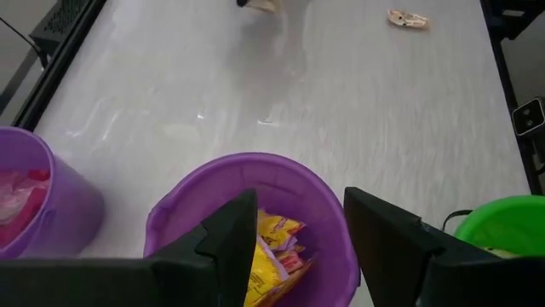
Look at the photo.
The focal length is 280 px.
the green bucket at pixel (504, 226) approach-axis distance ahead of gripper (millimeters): 117
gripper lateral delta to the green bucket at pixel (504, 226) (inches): 7.8 to the right
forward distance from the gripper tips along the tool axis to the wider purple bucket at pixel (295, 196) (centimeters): 14.8
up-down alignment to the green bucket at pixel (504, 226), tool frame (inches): 3.5 down
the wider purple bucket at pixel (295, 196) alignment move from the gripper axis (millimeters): 10 to the right, 76 down
